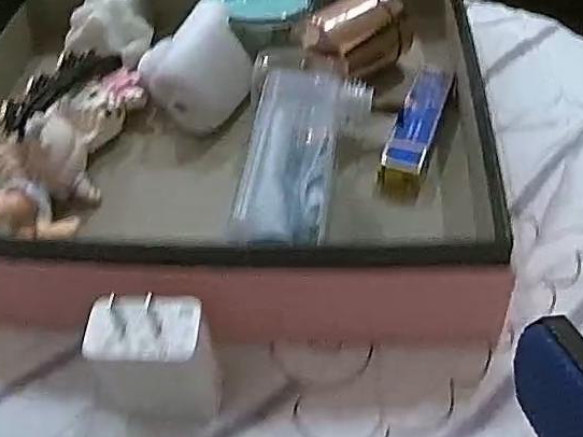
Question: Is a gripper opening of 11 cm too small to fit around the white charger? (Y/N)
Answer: N

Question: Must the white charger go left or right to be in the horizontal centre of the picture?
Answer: right

